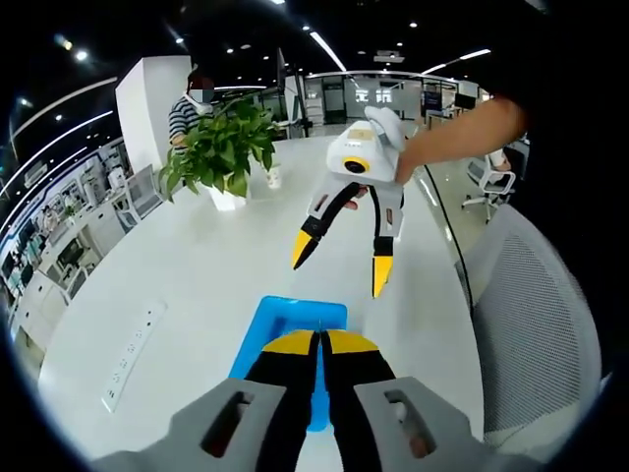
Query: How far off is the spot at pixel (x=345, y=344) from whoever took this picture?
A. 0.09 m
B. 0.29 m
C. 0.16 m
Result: A
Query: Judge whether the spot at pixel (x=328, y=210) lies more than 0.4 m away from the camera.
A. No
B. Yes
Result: A
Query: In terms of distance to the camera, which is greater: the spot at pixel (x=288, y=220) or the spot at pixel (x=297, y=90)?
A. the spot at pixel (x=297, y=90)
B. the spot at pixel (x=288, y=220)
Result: A
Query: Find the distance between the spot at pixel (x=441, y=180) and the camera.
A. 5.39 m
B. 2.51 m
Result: B
